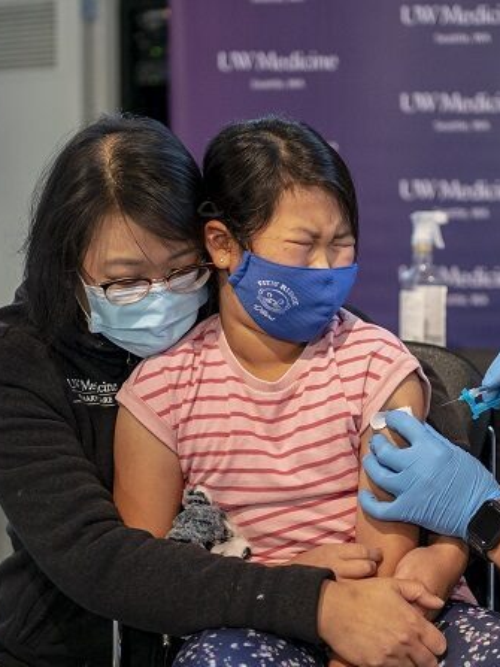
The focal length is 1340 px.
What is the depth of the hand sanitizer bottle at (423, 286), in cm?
298.4
